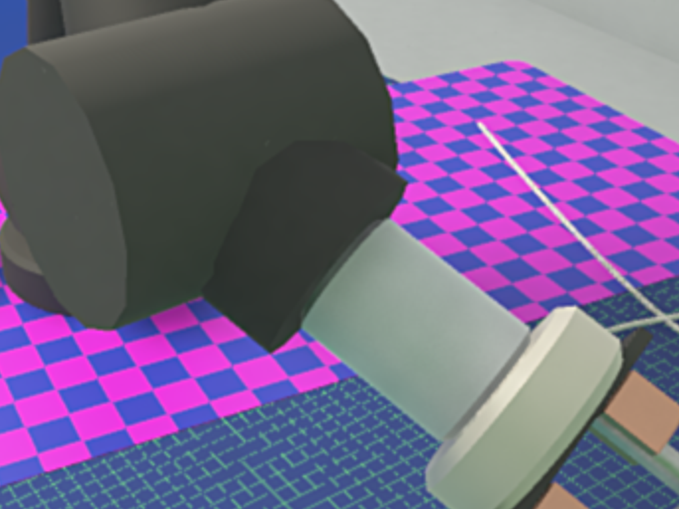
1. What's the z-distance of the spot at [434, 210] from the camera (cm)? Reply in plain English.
Roughly 84.2 cm.
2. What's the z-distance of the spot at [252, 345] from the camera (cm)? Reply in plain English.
Roughly 69.4 cm.
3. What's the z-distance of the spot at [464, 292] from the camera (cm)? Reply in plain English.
Roughly 39.6 cm.
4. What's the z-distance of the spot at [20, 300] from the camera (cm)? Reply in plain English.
Roughly 73.3 cm.
